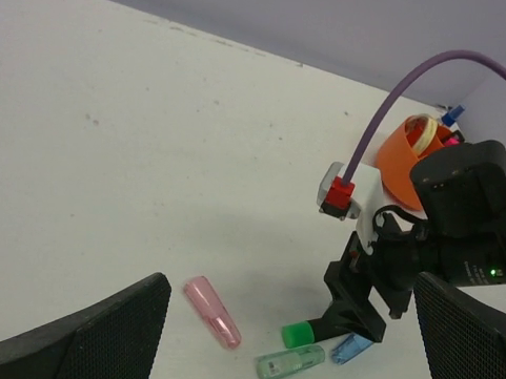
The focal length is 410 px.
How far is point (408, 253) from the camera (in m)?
0.363
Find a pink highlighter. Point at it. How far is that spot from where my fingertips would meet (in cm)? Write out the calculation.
Where the fingertips would meet: at (286, 301), depth ≈ 14.8 cm
Pink highlighter: at (199, 289), depth ≈ 43.5 cm
Ahead = object depth − fingertip depth = 43.5 − 14.8 = 28.7 cm
Right of the fingertips ≈ -10.9 cm
Down from the fingertips ≈ 3.4 cm
Distance = √(ahead² + right² + down²) = √(28.7² + (-10.9)² + 3.4²) = 30.9 cm
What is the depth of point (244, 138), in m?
0.598
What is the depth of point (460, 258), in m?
0.331
